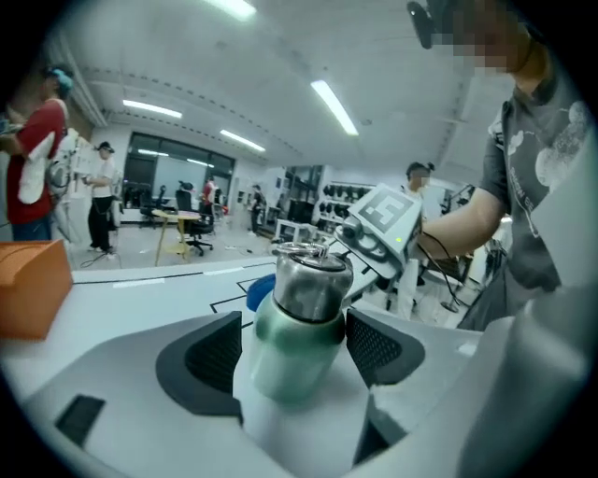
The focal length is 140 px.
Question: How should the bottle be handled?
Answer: Keep it upright and grip it firmly around the body so it doesn't slip or tip.

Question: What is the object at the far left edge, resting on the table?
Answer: An orange box

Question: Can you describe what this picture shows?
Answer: A gripper holds a pale green bottle with a metal top over a white table, in a bright room where several people are standing and working.

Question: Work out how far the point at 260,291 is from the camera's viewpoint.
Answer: Close to 16 centimetres.

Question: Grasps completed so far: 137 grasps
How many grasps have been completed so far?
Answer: 137 grasps

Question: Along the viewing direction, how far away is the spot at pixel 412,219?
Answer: Looks like 12 centimetres.

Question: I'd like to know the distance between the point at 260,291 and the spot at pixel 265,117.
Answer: 363 centimetres

